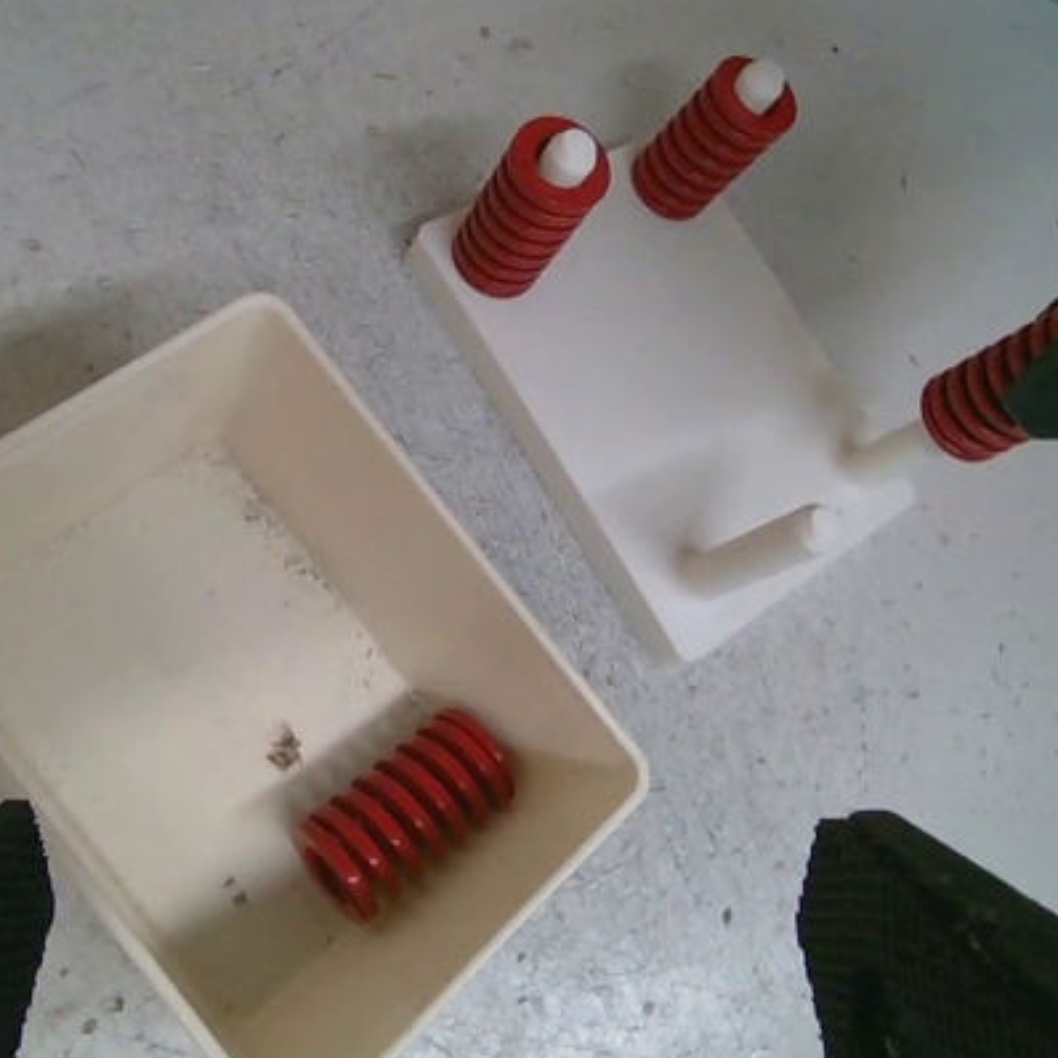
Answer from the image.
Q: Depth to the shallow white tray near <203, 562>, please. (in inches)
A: About 11.3 inches.
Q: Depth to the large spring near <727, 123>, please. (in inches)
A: About 12.7 inches.
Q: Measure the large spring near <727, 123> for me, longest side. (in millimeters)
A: About 60 millimeters.
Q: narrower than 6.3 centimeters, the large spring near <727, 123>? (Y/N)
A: Y.
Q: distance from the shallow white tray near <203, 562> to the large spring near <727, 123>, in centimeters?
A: About 20.9 centimeters.
